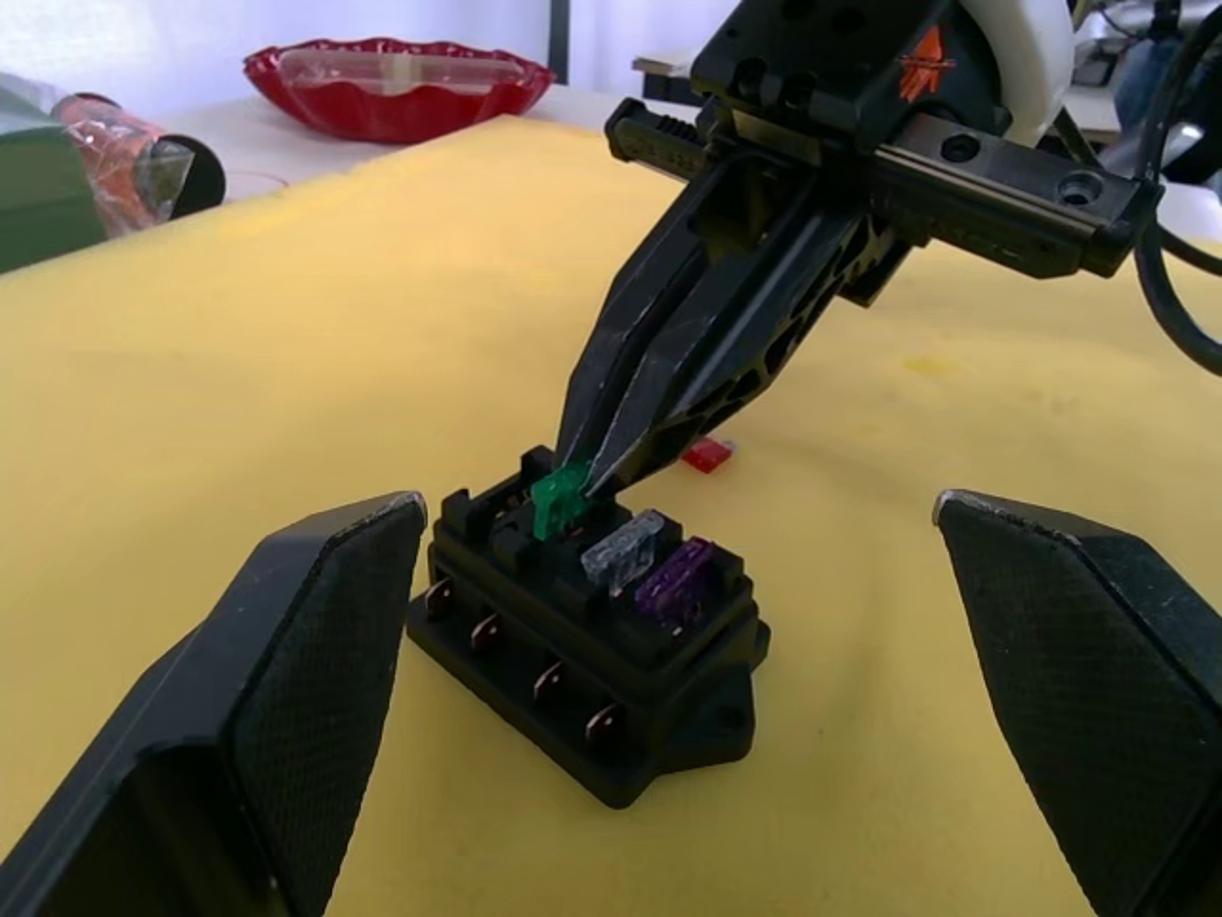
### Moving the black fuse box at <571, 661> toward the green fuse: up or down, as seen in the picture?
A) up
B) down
A

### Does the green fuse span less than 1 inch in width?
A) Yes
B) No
A

